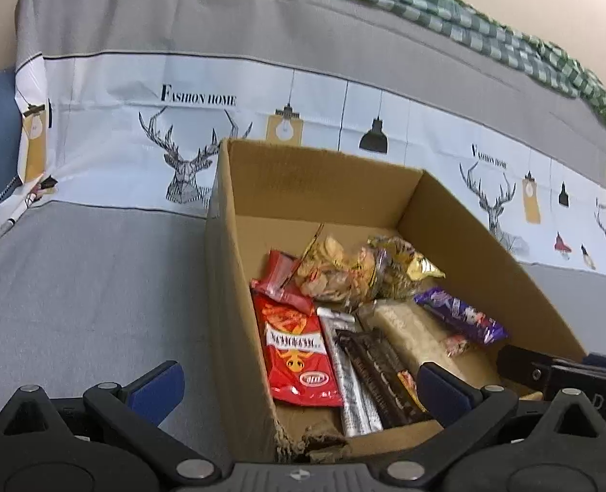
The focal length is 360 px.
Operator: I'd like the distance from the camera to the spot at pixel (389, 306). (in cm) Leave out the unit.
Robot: 33.9
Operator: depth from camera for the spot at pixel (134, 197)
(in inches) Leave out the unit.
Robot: 18.2
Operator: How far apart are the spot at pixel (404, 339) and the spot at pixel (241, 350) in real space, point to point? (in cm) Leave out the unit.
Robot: 17.5
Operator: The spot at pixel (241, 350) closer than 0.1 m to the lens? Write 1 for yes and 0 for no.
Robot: 0
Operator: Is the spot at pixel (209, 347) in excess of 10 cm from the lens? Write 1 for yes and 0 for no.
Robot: 1
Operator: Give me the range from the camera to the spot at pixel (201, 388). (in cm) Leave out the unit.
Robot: 27.3
